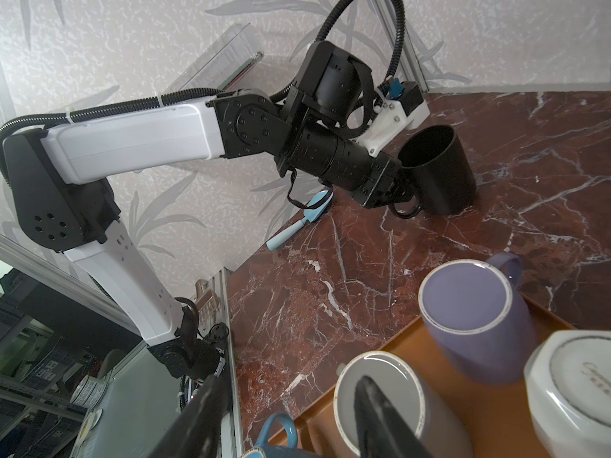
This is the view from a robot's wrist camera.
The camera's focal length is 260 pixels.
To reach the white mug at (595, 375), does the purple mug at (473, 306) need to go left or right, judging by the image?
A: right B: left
A: right
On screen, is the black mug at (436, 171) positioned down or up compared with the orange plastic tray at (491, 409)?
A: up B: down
A: up
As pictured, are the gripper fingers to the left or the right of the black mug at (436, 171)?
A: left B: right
A: left
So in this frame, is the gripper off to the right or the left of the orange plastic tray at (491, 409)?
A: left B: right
A: left
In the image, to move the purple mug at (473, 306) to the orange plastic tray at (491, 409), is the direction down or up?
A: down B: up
A: down
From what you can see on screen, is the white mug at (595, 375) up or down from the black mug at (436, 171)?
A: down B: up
A: down
